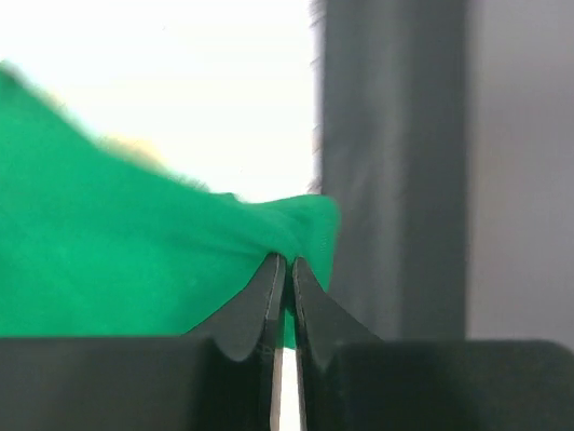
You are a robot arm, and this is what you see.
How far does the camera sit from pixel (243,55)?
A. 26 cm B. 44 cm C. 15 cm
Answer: A
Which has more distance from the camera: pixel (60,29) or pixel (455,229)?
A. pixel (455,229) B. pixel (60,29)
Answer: A
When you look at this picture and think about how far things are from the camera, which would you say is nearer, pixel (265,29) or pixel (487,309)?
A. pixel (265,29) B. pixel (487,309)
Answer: A
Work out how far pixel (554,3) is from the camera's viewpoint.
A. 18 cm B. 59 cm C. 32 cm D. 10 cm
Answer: C
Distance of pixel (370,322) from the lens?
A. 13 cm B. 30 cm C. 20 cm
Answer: B
